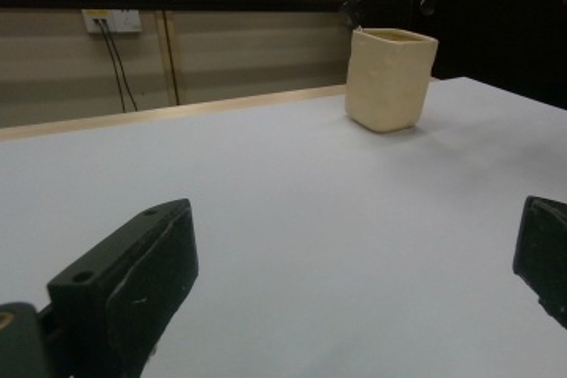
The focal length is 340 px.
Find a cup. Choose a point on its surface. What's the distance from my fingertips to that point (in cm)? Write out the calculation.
Where the fingertips would meet: at (350, 211), depth ≈ 11.4 cm
Cup: at (394, 52), depth ≈ 36.7 cm
Ahead = object depth - fingertip depth = 36.7 - 11.4 = 25.3 cm
Right of the fingertips ≈ 6.9 cm
Down from the fingertips ≈ -15.5 cm
Straight-line distance = sqrt(ahead^2 + right^2 + down^2) = sqrt(25.3^2 + 6.9^2 + (-15.5)^2) = 30.5 cm
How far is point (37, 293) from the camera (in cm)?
19.8
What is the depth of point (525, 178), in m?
0.357
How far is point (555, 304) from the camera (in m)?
0.079
